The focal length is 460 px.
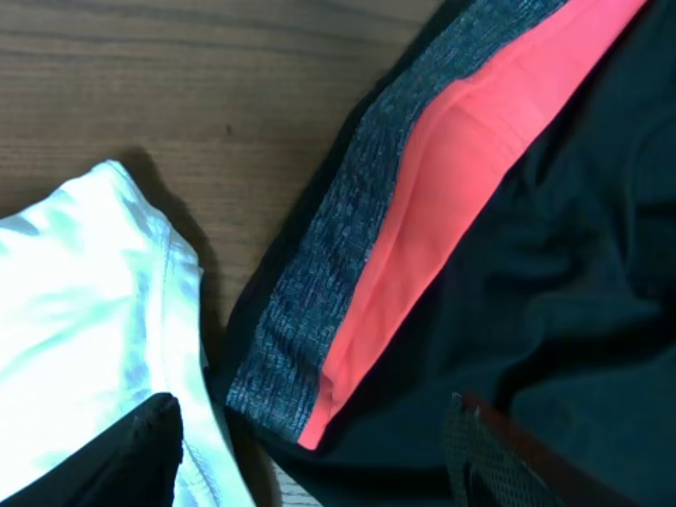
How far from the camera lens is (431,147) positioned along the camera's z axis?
225mm

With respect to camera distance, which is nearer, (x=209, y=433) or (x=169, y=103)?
(x=209, y=433)

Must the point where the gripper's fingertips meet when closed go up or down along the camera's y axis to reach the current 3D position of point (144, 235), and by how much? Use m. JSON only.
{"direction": "up", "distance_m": 0.042}

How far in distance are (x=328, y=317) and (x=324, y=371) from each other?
25mm

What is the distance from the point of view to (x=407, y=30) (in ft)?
0.85

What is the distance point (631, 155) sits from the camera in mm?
246

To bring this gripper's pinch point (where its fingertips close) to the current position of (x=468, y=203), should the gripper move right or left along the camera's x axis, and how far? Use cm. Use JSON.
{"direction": "right", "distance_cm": 6.9}

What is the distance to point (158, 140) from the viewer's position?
24.8 centimetres

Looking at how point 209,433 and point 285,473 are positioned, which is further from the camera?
point 285,473

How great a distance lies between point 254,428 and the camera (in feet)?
0.75

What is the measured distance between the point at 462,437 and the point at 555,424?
0.17 meters

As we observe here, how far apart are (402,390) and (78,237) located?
16.9 centimetres

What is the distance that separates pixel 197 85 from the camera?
25.3 centimetres

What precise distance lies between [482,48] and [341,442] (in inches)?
8.44

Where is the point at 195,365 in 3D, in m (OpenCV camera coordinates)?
(-0.063, 0.049, 0.198)

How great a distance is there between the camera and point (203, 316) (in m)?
0.23

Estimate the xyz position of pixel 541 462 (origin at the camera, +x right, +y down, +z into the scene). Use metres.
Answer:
(0.028, 0.029, 0.065)

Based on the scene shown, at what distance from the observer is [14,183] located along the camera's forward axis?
9.56 inches

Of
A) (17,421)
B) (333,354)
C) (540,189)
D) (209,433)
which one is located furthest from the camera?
(540,189)

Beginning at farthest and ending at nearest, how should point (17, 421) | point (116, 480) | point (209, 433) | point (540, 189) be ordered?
point (540, 189), point (209, 433), point (17, 421), point (116, 480)

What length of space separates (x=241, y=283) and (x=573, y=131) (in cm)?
19.2

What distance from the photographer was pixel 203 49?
10.08 inches

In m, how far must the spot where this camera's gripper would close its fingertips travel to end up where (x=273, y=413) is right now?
0.12

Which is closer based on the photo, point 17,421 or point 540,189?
point 17,421

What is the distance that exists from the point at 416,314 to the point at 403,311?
0.038 feet

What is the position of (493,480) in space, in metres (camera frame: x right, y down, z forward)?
(0.025, 0.037, 0.075)

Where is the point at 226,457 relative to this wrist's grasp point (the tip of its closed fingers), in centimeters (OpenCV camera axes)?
(-4.2, 5.3, 9.7)
